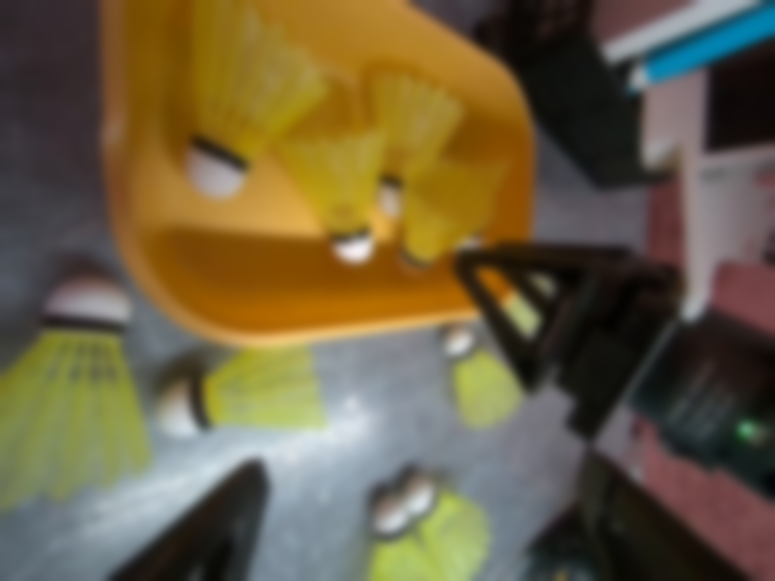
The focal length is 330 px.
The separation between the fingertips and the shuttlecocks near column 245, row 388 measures five inches.
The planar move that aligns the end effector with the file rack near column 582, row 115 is six inches right and three inches up.
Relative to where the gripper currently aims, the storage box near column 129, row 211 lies four inches left and two inches up.
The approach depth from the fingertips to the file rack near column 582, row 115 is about twelve inches.
